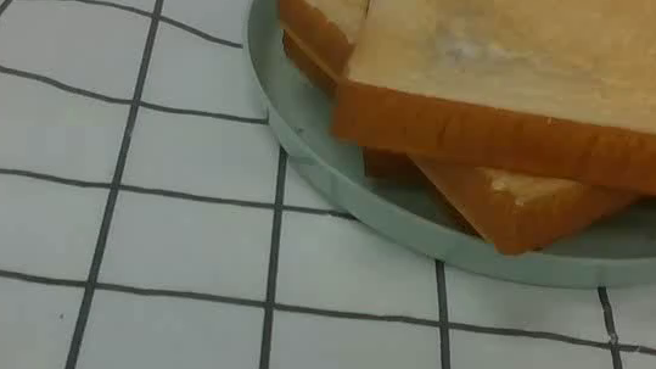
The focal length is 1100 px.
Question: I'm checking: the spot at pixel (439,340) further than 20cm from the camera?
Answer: Yes.

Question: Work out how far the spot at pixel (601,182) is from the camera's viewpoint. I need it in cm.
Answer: Looks like 28.3cm.

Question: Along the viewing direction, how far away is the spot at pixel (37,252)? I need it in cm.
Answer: Roughly 29.2cm from the viewpoint.

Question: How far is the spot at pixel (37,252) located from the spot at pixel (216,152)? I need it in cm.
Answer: About 6.6cm, straight-line.

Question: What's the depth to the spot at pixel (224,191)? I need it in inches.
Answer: Approximately 12.7in.

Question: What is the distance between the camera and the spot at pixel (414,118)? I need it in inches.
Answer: Somewhere near 10.8in.

